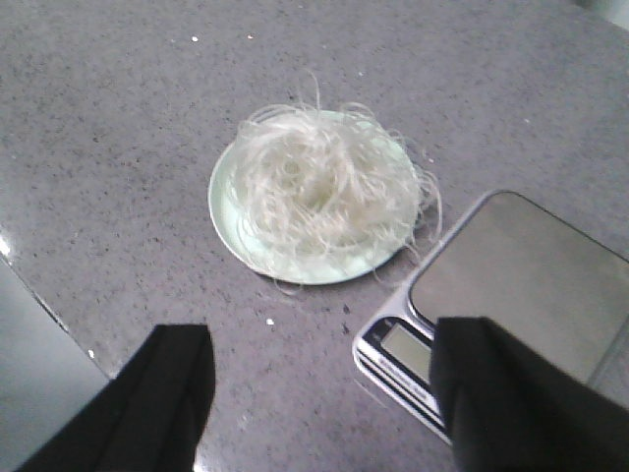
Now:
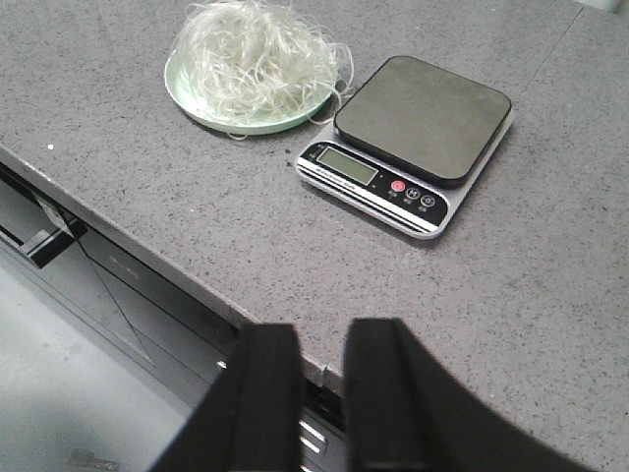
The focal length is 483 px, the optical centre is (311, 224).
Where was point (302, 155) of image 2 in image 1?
[364, 336]
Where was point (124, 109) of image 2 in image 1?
[159, 228]
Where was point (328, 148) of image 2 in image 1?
[398, 328]
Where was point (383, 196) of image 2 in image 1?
hidden
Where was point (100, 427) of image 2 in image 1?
hidden
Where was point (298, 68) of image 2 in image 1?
[370, 214]
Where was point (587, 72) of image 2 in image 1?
out of view
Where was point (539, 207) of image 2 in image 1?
out of view
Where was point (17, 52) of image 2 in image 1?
[46, 130]
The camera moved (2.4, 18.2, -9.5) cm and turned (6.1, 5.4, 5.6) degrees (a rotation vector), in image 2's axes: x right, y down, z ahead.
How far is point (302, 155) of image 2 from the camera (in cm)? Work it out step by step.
Match in image 1: (364, 336)
Lens distortion: small
Corrected for the turn = (364, 336) rotated by (-6.1, -5.4, -5.6) degrees = (333, 387)
Parallax in y = 387 - 155 = 232 px
Pixels from centre = 387 - 224 = 163 px
Depth = (focal length × move down - pixels from centre × move ahead) / parallax = (483 × 18.2 - 163 × (-9.5)) / 232 = (8790.6 - (-1548.5)) / 232 = 10339.1 / 232 = 44.6 cm
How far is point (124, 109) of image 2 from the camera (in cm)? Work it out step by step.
Match in image 1: (159, 228)
Lens distortion: small
Corrected for the turn = (159, 228) rotated by (-6.1, -5.4, -5.6) degrees = (110, 299)
Parallax in y = 299 - 109 = 190 px
Pixels from centre = 299 - 224 = 75 px
Depth = (focal length × move down - pixels from centre × move ahead) / parallax = (483 × 18.2 - 75 × (-9.5)) / 190 = (8790.6 - (-712.5)) / 190 = 9503.1 / 190 = 50.0 cm
